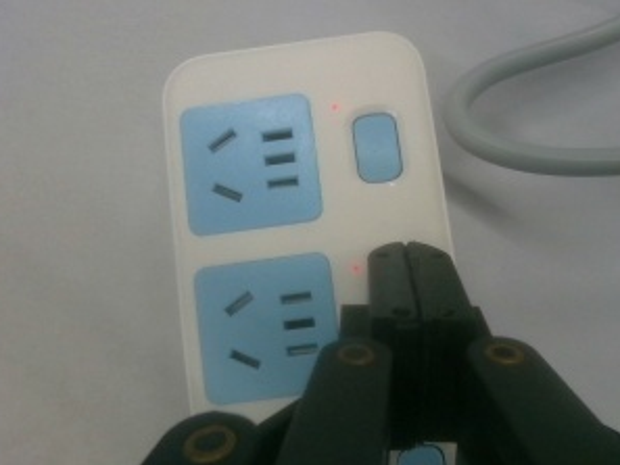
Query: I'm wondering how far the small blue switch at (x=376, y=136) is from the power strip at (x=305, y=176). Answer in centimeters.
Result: Around 2.1 cm, point to point.
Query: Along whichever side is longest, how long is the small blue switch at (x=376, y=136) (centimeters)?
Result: Somewhere around 1.8 cm.
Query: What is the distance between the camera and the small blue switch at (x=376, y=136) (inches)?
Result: 4.6 in.
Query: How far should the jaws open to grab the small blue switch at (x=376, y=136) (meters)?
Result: Maybe 0.011 m.
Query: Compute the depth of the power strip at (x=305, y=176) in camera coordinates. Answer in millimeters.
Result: Roughly 116 mm from the viewpoint.
